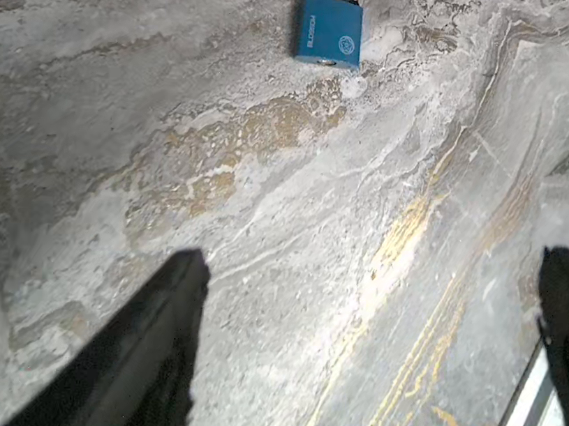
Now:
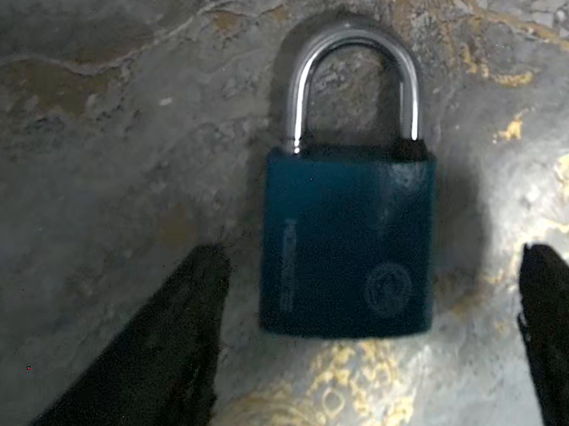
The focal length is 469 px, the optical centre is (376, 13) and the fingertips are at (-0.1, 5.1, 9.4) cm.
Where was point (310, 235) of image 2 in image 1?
[320, 21]
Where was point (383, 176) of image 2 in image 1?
[348, 5]
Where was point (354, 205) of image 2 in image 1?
[338, 13]
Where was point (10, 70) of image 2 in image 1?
out of view
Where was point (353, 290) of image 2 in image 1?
[334, 42]
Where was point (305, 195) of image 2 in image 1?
[320, 7]
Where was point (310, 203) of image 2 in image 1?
[321, 10]
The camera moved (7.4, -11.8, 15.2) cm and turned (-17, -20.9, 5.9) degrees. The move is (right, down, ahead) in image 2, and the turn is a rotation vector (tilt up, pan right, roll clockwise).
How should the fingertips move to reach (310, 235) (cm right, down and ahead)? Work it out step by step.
In image 1: (320, 21)
Lens distortion: small
Without the rotation = (320, 21) rotated by (17, 20.9, -5.9) degrees = (490, -128)
Disparity in y = -128 - 235 = -363 px
Pixels from centre = -128 - 13 = -141 px
Depth = (focal length * move down - pixels from centre * move ahead) / disparity = (469 * (-11.8) - (-141) * 15.2) / (-363) = (-5534.2 - (-2143.2)) / (-363) = -3391 / (-363) = 9.3 cm
Right of the camera: about -1.3 cm
Down from the camera: about 4.2 cm
Offset = (right, down, depth) - fingertips = (-1.3, 4.2, 9.3) - (-0.1, 5.1, 9.4) = (-1.2, -0.9, -0.1) cm
Between the fingers? yes
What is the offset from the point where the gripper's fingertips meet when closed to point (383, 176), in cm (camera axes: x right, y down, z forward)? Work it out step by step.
In image 1: (348, 5)
Lens distortion: small
Without the rotation = (348, 5) rotated by (17, 20.9, -5.9) degrees = (519, -151)
Disparity in y = -151 - 176 = -327 px
Pixels from centre = -151 - 13 = -164 px
Depth = (focal length * move down - pixels from centre * move ahead) / disparity = (469 * (-11.8) - (-164) * 15.2) / (-327) = (-5534.2 - (-2492.8)) / (-327) = -3041.4 / (-327) = 9.3 cm
Right of the camera: about 0.1 cm
Down from the camera: about 3.0 cm
Offset = (right, down, depth) - fingertips = (0.1, 3.0, 9.3) - (-0.1, 5.1, 9.4) = (0.2, -2.1, -0.1) cm
Between the fingers? no
